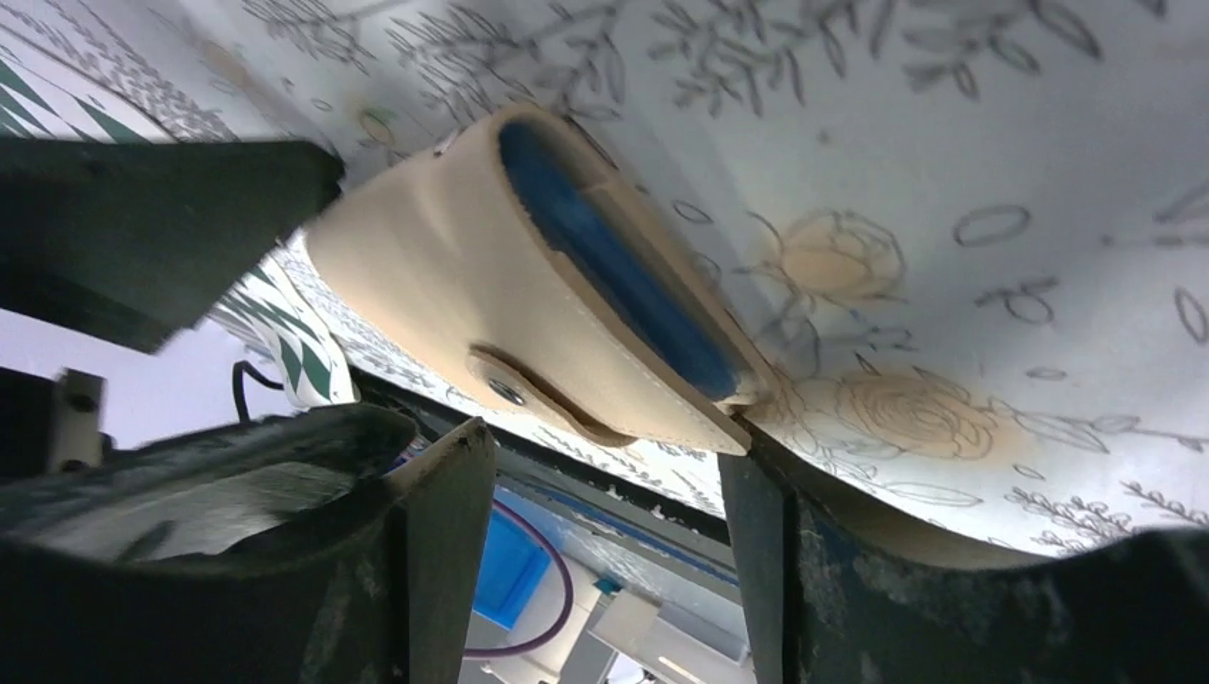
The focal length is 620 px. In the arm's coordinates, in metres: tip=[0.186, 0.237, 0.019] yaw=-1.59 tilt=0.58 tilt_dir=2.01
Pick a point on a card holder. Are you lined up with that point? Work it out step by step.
Card holder: pixel (496, 250)
Where the gripper would land: (638, 373)
Error right in the picture ≈ -0.020 m
Error up in the picture ≈ 0.059 m
Picture right, in the arm's axes = (cos(yaw), sin(yaw)) = (cos(-1.59), sin(-1.59)) = (-0.019, -1.000)
Picture up, in the arm's axes = (-sin(yaw), cos(yaw)) = (1.000, -0.019)
Move = error right × picture right + error up × picture up = -0.020 × (-0.019, -1.000) + 0.059 × (1.000, -0.019) = (0.059, 0.019) m
Target = tip + move = (0.186, 0.237) + (0.059, 0.019) = (0.245, 0.256) m
Length of the move = √(0.059² + 0.019²) = 0.062 m
Lined up (within 0.02 m)? 0.062 ≥ 0.02, so no
